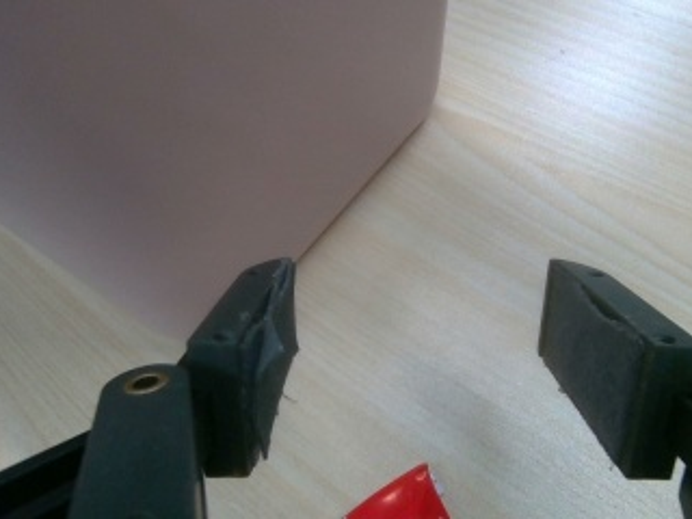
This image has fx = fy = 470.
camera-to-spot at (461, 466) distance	0.133 m.
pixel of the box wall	(167, 120)
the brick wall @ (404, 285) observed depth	Can't see any brick wall.
